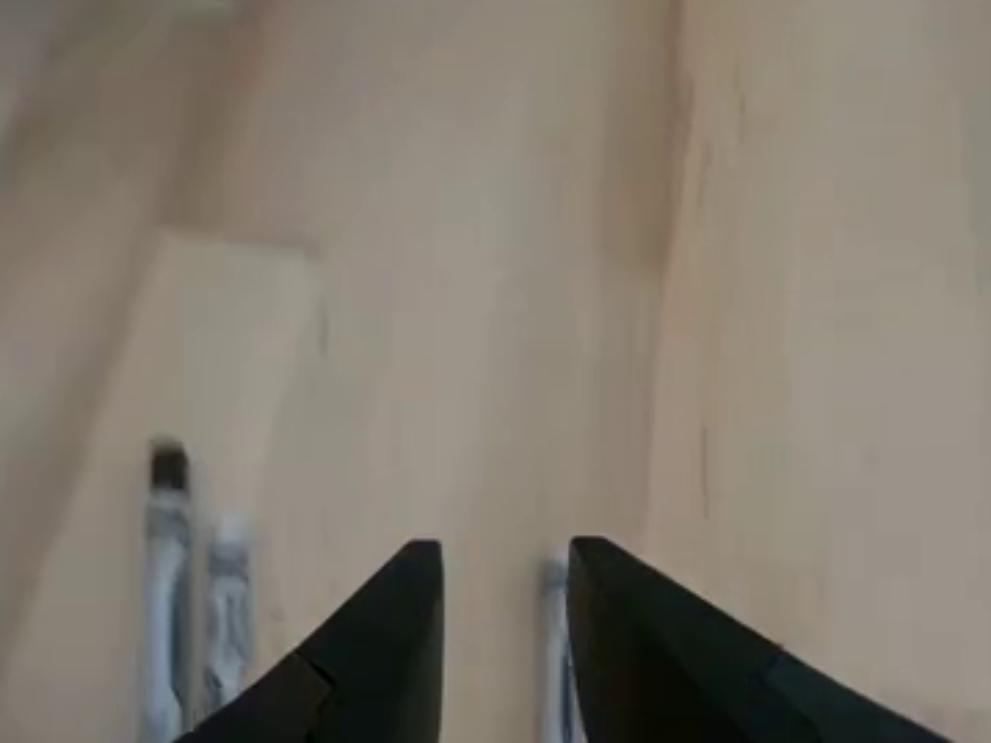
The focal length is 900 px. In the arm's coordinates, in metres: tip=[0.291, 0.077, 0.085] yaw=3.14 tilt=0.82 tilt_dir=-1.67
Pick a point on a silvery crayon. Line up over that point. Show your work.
Silvery crayon: at (553, 730)
Going straight down, the gripper lands at: (432, 692)
Gap right in the picture ≈ 0.026 m
Gap up in the picture ≈ -0.008 m
Picture right, in the arm's axes = (cos(yaw), sin(yaw)) = (cos(3.14), sin(3.14)) = (-1.000, 0.002)
Picture up, in the arm's axes = (-sin(yaw), cos(yaw)) = (-0.002, -1.000)
Move = gap right × picture right + gap up × picture up = 0.026 × (-1.000, 0.002) + (-0.008) × (-0.002, -1.000) = (-0.026, 0.008) m
Target = tip + move = (0.291, 0.077) + (-0.026, 0.008) = (0.265, 0.085) m
Distance to move = √((-0.026)² + 0.008²) = 0.027 m
Lined up before moving (within 0.02 m)? 0.027 ≥ 0.02, so no
